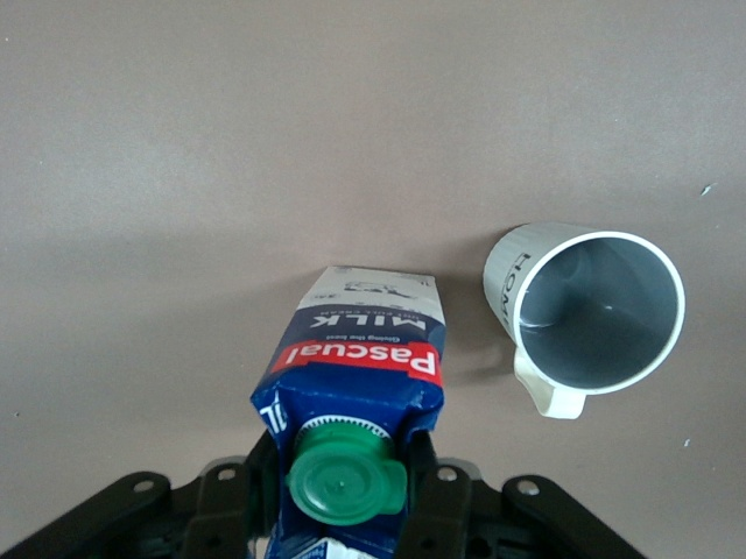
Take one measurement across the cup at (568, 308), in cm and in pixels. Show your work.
Actual span ≈ 8.0 cm
Edge pixels: (512, 342), (663, 253)
Span in pixels = sqrt((663 - 512)^2 + (342 - 253)^2) = 175 px
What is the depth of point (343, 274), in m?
0.287
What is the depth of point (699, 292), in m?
0.310
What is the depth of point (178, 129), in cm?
30.1
